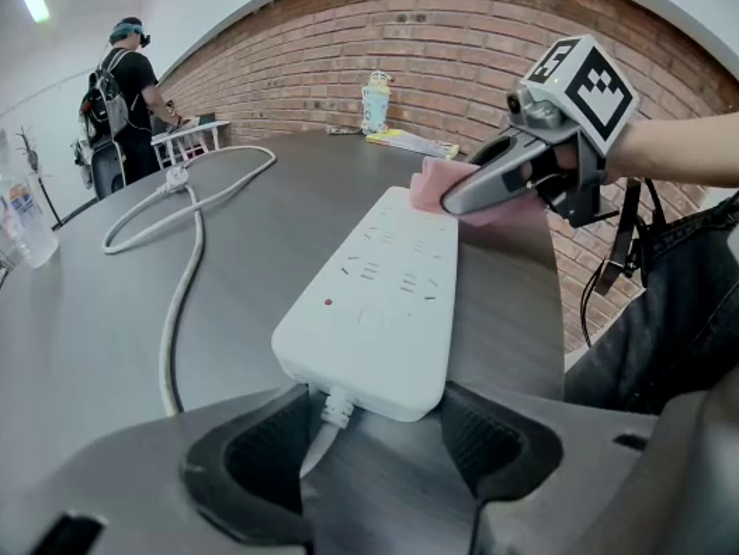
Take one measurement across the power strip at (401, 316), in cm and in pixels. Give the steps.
True span ≈ 8.6 cm
Endpoints: (324, 266), (449, 347)
Span in the image = √((449 − 324)² + (347 − 266)²) = 149 px
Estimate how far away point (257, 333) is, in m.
0.123
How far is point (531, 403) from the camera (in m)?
0.055
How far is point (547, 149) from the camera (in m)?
0.125
